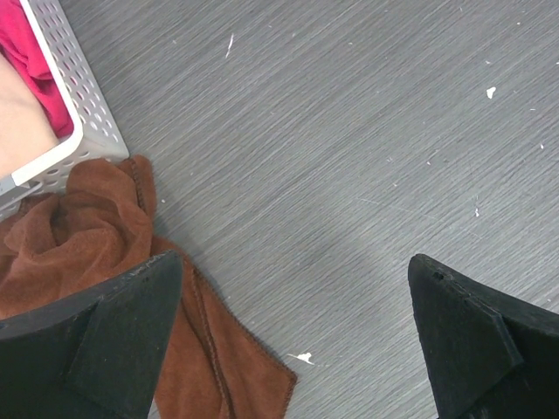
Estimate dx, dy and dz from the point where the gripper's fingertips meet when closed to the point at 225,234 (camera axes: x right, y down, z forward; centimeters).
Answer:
(-5.3, 0.4, 19.3)

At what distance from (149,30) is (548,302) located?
43.5cm

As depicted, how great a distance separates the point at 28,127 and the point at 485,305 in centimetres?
34.2

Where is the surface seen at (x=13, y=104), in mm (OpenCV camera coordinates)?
(-207, -82, 305)

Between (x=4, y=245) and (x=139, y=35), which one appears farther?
(x=139, y=35)

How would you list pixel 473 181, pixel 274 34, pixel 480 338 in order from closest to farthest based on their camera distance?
1. pixel 480 338
2. pixel 473 181
3. pixel 274 34

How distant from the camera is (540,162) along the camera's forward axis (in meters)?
0.304

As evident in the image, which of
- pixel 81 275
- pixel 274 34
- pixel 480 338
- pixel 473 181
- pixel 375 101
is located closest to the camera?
pixel 480 338

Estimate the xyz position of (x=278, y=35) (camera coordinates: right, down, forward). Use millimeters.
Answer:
(-1, -163, 354)

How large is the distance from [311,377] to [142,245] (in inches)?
6.91

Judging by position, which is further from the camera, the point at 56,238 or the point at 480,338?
the point at 56,238

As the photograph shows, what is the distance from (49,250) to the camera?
28.7cm

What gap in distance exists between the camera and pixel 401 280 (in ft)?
1.025

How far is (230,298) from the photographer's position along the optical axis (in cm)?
33.5

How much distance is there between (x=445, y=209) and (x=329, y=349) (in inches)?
6.09

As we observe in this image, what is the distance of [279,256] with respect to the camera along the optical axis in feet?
1.088

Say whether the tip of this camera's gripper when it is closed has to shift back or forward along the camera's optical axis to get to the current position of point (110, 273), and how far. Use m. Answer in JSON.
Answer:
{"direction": "forward", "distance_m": 0.131}

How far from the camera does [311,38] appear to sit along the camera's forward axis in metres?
0.349

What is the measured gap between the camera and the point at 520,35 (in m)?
0.318

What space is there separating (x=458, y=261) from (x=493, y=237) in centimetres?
3.5

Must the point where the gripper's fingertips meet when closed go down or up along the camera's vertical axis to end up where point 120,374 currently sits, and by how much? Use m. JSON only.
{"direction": "down", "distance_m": 0.025}

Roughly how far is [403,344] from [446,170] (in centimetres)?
15.1

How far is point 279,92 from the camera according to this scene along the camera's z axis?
348 millimetres

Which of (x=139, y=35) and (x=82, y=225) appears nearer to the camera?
(x=82, y=225)

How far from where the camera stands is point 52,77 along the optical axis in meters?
0.314

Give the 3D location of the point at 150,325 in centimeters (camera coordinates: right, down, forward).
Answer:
(-4.0, 3.6, 12.0)

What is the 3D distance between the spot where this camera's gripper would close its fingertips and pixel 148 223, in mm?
189
